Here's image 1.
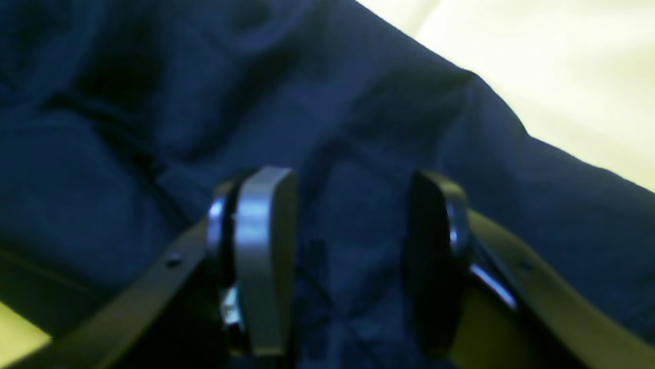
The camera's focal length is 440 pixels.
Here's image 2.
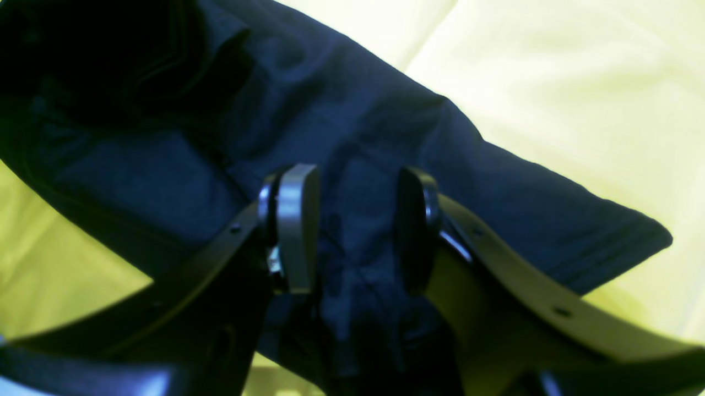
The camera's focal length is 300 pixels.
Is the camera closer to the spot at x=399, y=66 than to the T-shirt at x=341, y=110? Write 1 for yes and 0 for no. 0
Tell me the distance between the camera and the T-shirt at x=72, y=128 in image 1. ~169 mm.
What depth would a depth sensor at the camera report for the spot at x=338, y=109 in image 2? ~167 mm.
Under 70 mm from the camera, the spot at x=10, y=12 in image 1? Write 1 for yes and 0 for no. 0
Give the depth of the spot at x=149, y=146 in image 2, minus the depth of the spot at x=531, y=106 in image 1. -45 mm.
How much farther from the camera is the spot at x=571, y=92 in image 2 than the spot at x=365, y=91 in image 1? 47 mm.
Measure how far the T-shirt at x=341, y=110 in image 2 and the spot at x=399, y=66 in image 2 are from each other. ~78 mm.
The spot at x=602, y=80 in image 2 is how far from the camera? ~215 mm.
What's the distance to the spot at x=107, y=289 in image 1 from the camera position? ~150 mm.
